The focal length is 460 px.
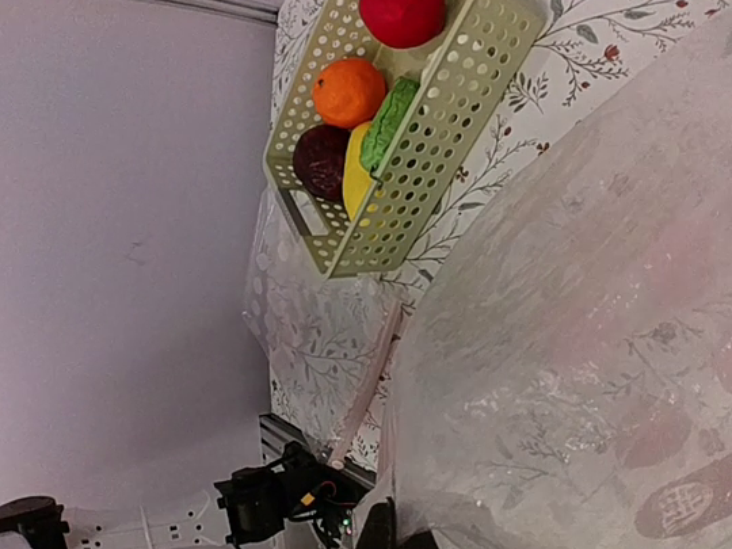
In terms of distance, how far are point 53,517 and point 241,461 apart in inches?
15.45

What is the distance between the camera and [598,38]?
0.866 feet

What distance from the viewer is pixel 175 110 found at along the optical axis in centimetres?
69.2

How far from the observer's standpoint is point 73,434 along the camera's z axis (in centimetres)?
58.5

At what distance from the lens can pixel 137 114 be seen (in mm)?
656

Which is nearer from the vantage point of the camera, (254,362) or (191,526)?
(191,526)

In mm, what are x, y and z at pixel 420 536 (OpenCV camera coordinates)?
(10, 48, 75)

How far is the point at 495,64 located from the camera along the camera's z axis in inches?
12.14

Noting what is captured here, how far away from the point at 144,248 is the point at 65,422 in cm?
29.8

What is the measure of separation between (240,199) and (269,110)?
6.94 inches

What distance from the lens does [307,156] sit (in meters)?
0.46

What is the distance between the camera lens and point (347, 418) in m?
0.51

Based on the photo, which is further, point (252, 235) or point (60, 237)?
point (252, 235)

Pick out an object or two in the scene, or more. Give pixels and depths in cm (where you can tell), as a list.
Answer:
- basket (476,69): 30.5 cm
- clear zip-top bag (632,313)

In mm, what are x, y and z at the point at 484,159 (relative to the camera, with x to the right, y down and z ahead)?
(95, -93, 357)

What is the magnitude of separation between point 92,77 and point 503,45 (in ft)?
2.10

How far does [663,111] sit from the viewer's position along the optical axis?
0.22 m
